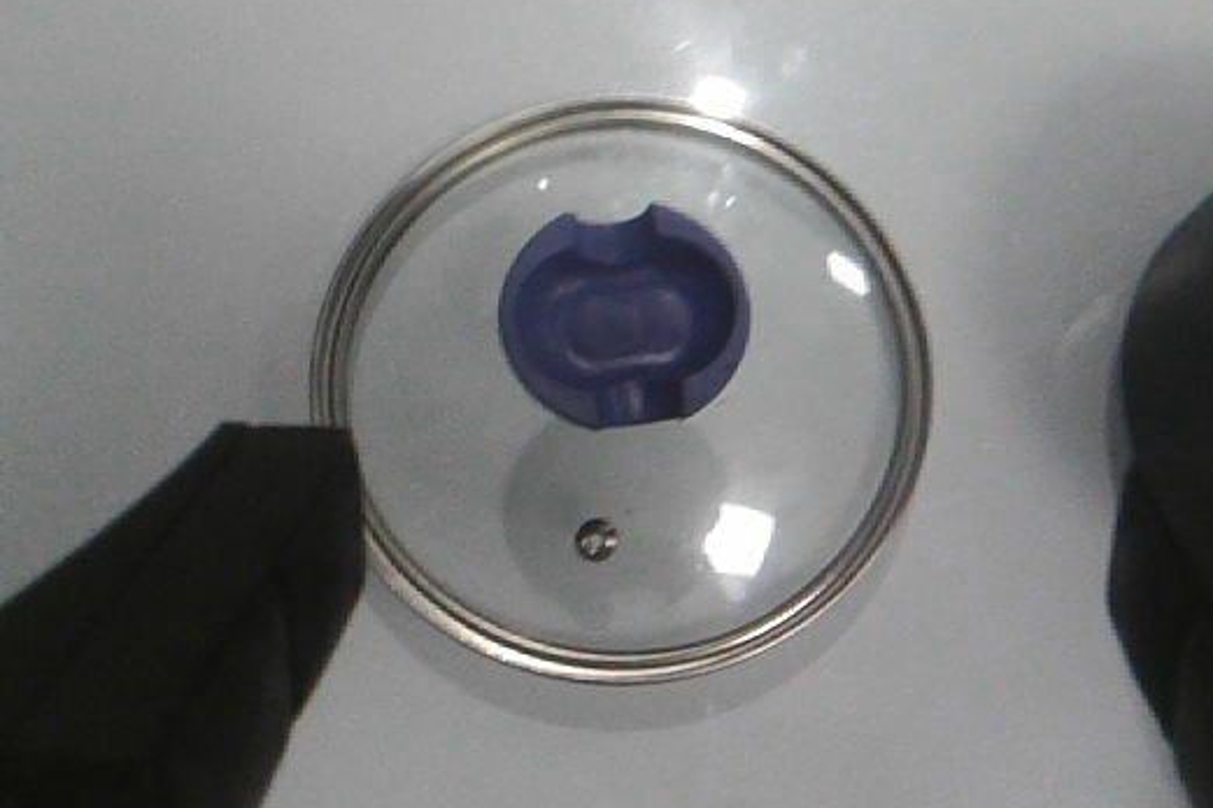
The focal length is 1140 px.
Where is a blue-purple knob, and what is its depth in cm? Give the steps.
Pixel: (622, 317)
Opposite edges: (502, 330), (747, 303)
Size in pixels = √((747 - 502)² + (330 - 303)²) = 246 px
Real size ≈ 5.9 cm
Distance = focal length × real size / size in pixels = 1140 × 5.9 / 246 = 27.3 cm
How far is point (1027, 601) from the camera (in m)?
0.31
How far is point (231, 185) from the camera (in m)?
0.34
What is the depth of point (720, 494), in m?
0.32
